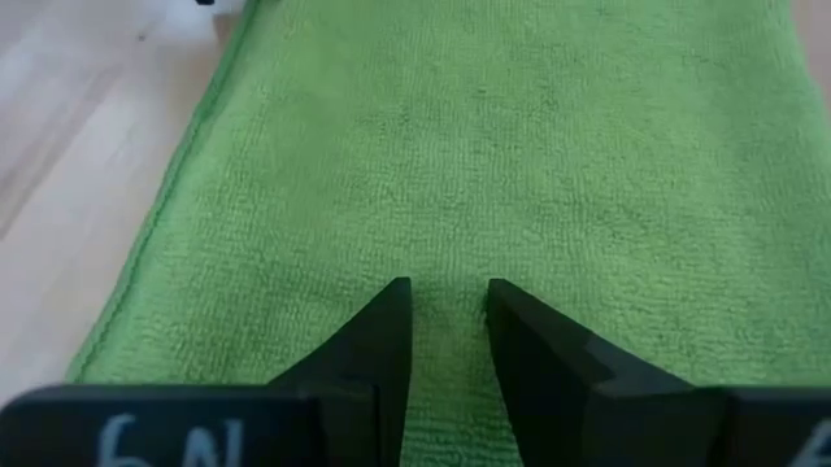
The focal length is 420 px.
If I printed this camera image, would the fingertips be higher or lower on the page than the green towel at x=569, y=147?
lower
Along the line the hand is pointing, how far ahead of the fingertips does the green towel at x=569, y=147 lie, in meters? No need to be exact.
approximately 0.04 m
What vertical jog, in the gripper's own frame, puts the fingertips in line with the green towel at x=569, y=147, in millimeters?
35 mm up
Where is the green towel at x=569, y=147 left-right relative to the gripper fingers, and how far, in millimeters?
36 mm right
